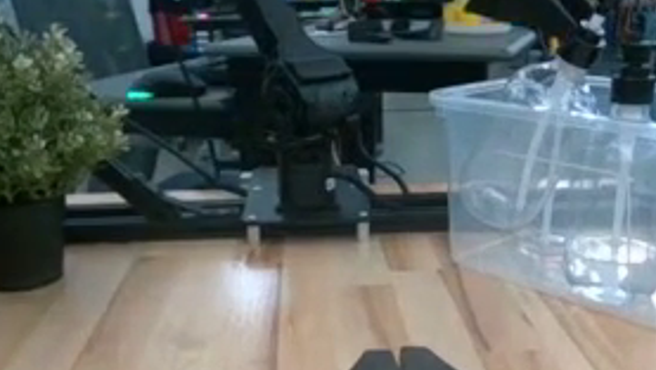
The estimated depth of pixel column 124, row 86 from the camera is 51.2 in.
Pixel column 564, row 20 lies at roughly 21.6 in from the camera.
From pixel column 211, row 311 to pixel column 181, row 124 it is 25.9 in.
From pixel column 211, row 124 to pixel column 124, row 86 it is 8.0 in.
The estimated depth of pixel column 368, row 181 from the camera is 31.7 in.
In camera coordinates, pixel column 211, row 124 has a depth of 47.2 in.
Pixel column 181, row 124 sits 47.6 in from the camera.
The distance from the camera to pixel column 273, row 264 minus the distance to pixel column 211, row 311 comes out to 3.8 in.
